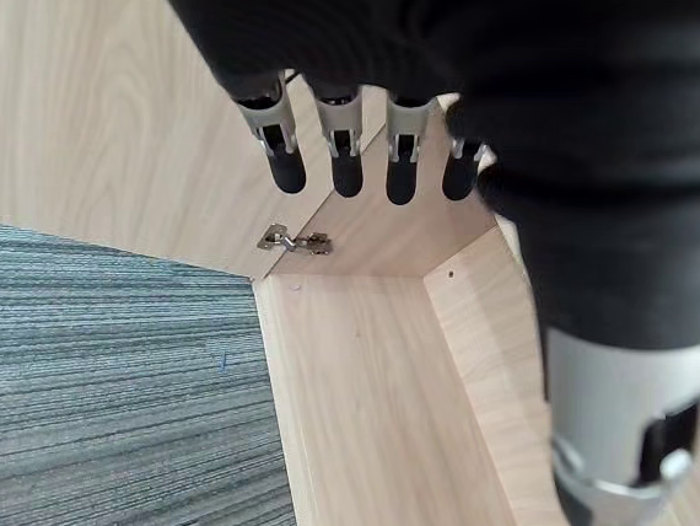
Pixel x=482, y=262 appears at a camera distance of 23in.
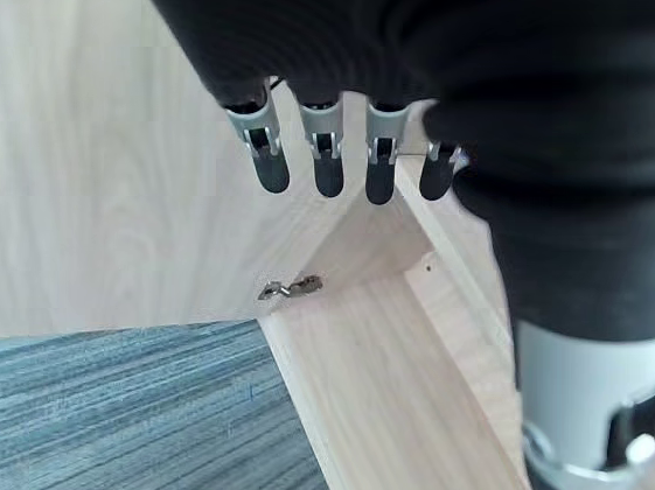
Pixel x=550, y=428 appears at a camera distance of 3in.
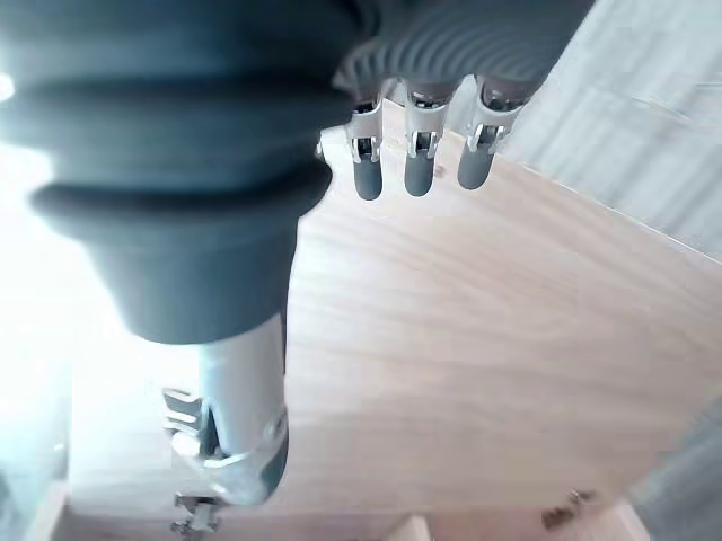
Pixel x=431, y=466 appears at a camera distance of 19in.
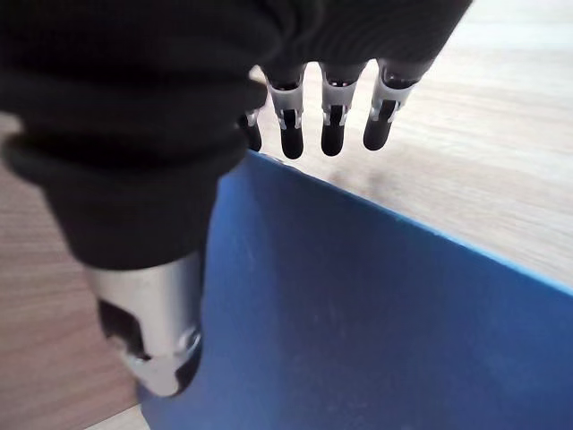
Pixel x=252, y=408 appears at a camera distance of 6in.
